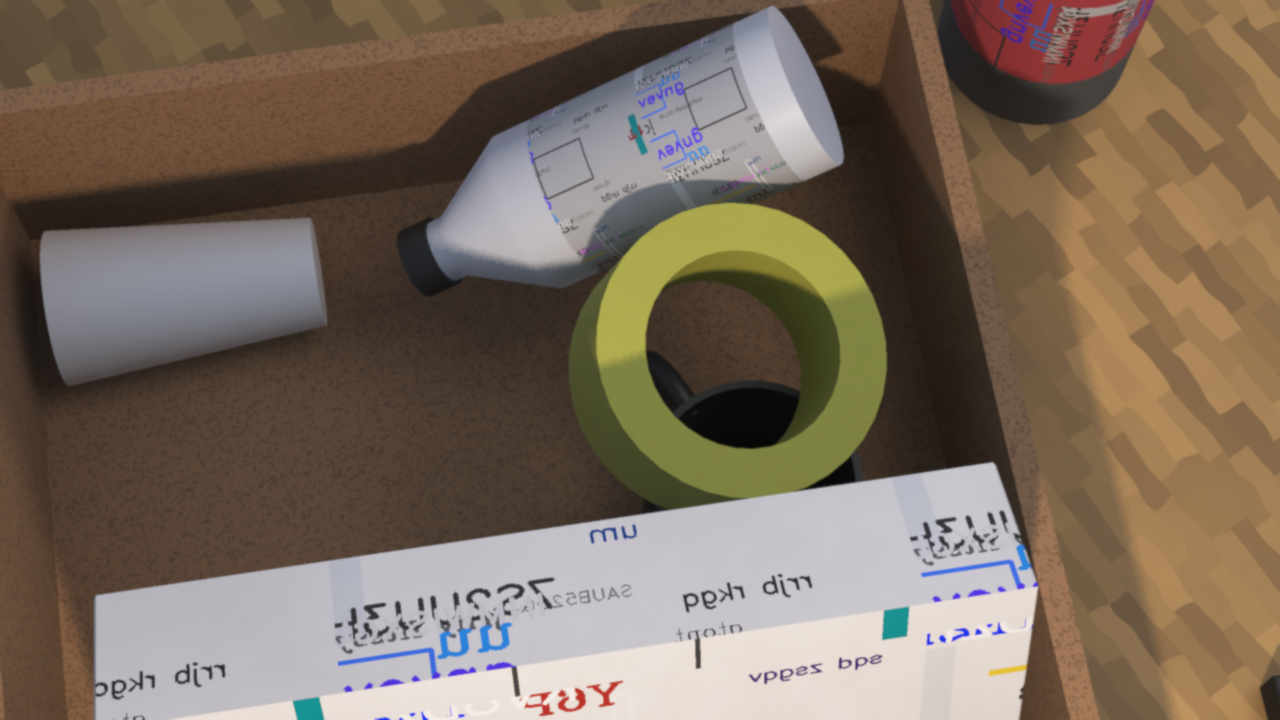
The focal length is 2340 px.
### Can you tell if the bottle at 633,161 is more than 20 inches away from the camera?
yes

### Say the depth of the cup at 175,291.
approximately 38.0 inches

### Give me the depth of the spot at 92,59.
approximately 42.2 inches

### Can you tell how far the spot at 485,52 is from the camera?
approximately 37.2 inches

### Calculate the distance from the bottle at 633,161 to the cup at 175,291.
approximately 8.1 inches

